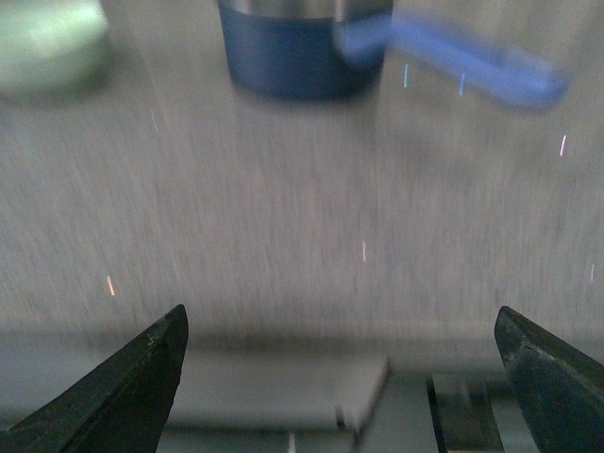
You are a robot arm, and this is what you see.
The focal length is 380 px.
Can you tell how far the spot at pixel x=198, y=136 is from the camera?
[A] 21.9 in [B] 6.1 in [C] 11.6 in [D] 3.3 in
[C] 11.6 in

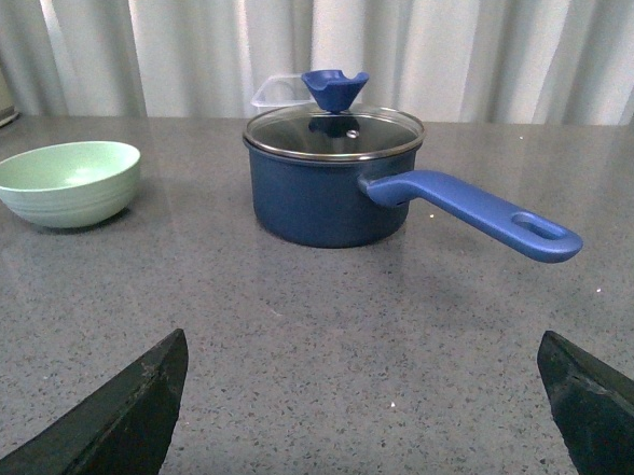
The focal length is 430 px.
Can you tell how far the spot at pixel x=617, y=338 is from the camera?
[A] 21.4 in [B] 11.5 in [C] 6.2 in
[B] 11.5 in

